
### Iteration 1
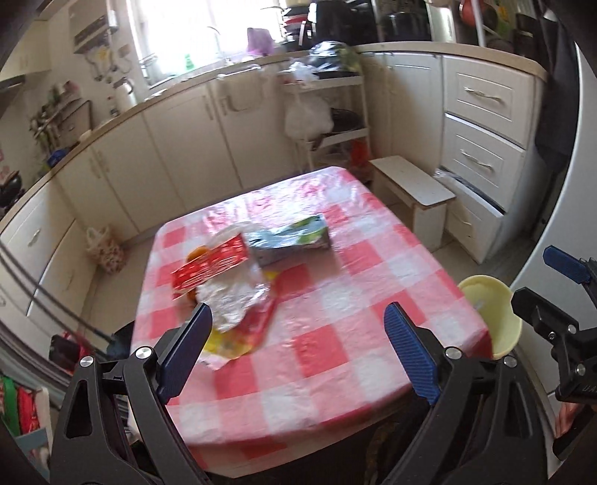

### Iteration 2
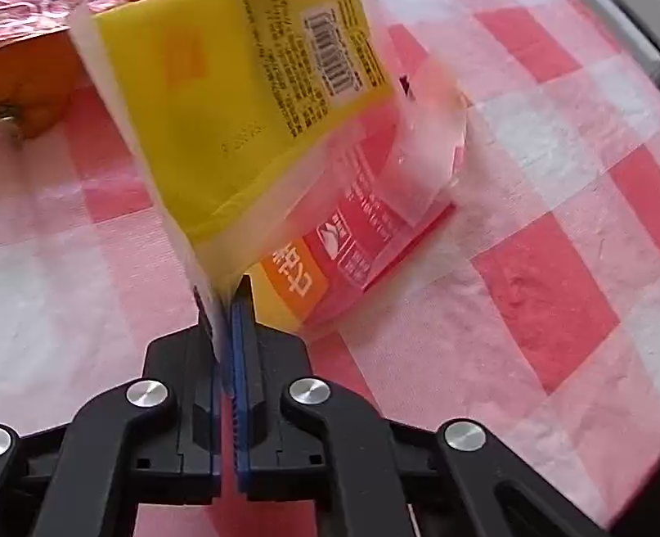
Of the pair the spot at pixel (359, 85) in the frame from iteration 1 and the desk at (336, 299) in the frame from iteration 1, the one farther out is the spot at pixel (359, 85) in the frame from iteration 1.
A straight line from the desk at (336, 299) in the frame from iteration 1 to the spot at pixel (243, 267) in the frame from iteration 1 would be 145 millimeters long.

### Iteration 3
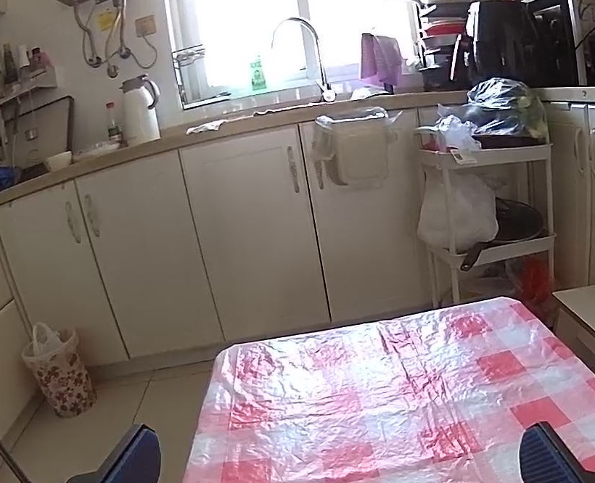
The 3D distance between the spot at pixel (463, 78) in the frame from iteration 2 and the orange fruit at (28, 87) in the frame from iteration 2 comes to 184 millimeters.
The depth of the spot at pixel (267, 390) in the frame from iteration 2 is 88 millimeters.
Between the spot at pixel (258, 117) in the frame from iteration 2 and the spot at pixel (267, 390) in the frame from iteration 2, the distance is 68 millimeters.
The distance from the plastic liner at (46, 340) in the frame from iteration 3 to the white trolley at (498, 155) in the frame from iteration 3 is 1480 millimeters.
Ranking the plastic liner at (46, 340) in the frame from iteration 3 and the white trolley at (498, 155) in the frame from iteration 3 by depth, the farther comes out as the plastic liner.
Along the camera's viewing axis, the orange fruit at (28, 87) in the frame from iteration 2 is 131 millimeters out.
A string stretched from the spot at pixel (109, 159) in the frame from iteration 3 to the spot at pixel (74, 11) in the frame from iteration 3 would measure 911 millimeters.
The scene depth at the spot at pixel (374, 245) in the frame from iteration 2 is 161 millimeters.
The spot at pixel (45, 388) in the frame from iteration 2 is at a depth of 113 millimeters.
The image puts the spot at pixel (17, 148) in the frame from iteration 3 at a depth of 1607 millimeters.
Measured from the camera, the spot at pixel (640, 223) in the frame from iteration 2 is 213 millimeters away.
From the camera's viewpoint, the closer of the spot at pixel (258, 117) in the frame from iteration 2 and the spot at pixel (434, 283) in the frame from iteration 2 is the spot at pixel (258, 117) in the frame from iteration 2.
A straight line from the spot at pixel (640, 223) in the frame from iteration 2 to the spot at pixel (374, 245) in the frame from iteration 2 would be 149 millimeters long.
